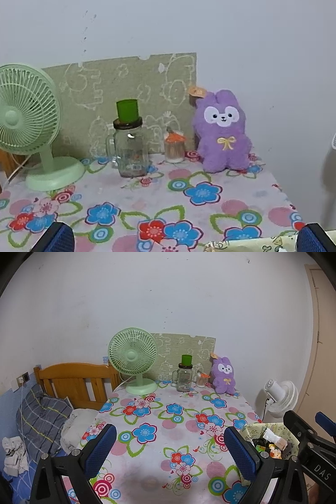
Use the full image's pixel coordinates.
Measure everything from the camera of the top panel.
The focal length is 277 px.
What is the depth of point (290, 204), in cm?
53.3
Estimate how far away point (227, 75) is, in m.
0.74
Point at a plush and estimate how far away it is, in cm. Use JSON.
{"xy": [223, 132], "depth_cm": 67.1}
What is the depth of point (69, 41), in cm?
66.7
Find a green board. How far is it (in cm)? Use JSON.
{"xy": [120, 91], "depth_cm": 73.7}
